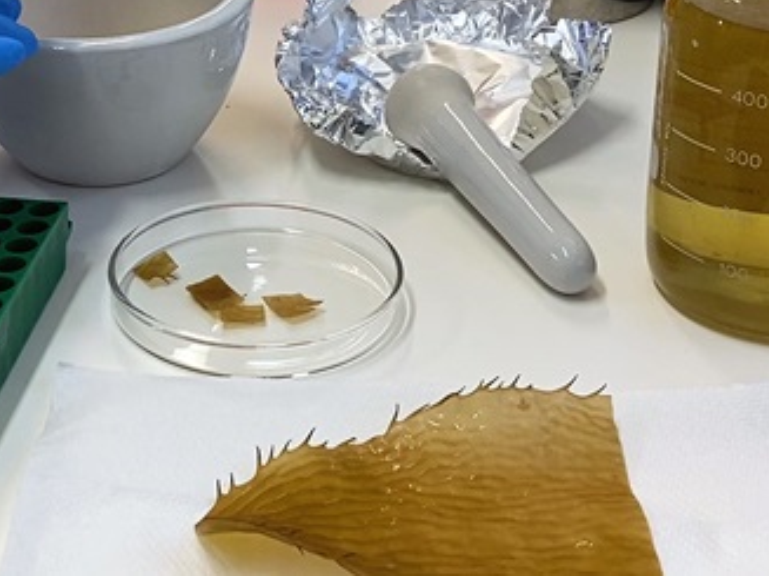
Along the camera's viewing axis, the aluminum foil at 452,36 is 921 mm out.
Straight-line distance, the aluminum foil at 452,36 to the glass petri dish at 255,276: 156 mm.
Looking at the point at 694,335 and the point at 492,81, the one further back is the point at 492,81.
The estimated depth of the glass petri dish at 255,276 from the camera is 824 mm.
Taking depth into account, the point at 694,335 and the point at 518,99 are 143 mm apart.
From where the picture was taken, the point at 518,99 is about 888 mm away.
